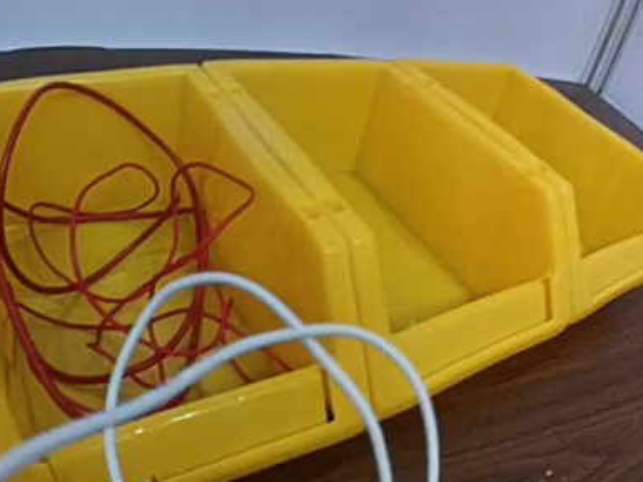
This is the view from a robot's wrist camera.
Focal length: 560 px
### is the surface at column 167, row 349 further away than 94mm from cam
Write 1 for yes and 0 for no.
1

### Looking at this photo, what's the depth of the surface at column 44, row 284?
approximately 230mm

### Would the surface at column 122, row 229 be farther from the viewpoint than the surface at column 30, row 467? Write 1 for yes and 0 for no.
1

### How much farther from the viewer is the surface at column 72, row 4 than the surface at column 49, row 194?
approximately 180mm

### Estimate the camera's range to the surface at column 17, row 286.
approximately 226mm

### Based on this photo, what's the distance between the surface at column 122, row 229 and the surface at column 167, row 349?
approximately 89mm

### Distance between the surface at column 49, row 194 and the surface at column 30, row 467 please
approximately 159mm

### Straight-line distance, the surface at column 72, row 4 to the surface at column 44, row 284?
approximately 318mm

